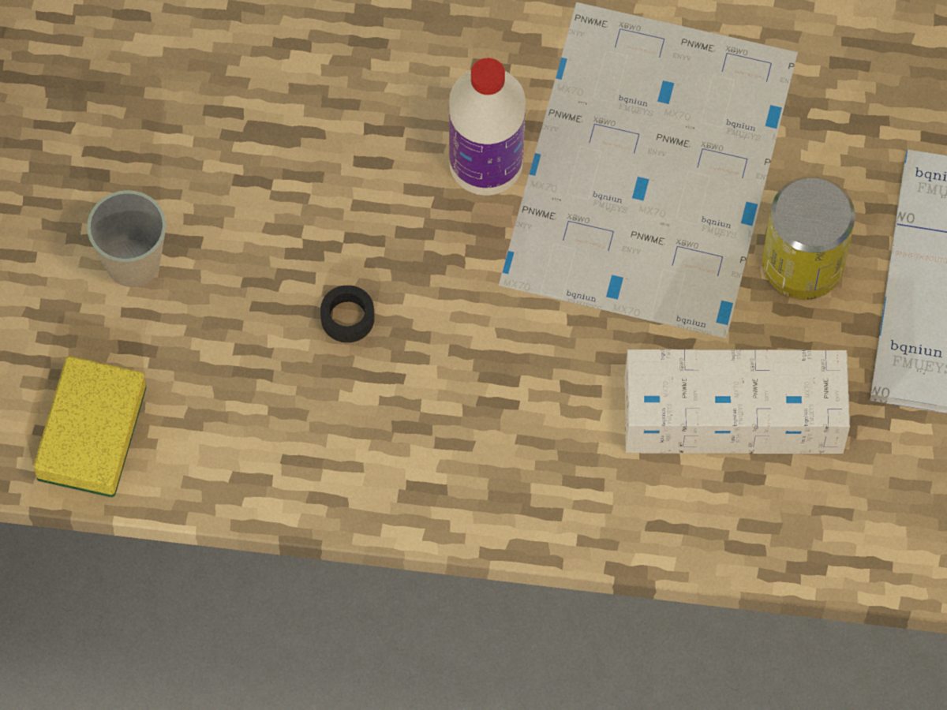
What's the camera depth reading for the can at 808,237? 350 centimeters.
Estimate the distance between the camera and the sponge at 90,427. 351 centimeters.
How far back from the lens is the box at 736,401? 349 centimeters.
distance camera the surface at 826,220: 351 centimeters.
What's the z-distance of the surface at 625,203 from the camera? 363 centimeters.
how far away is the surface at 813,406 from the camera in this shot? 349 centimeters.
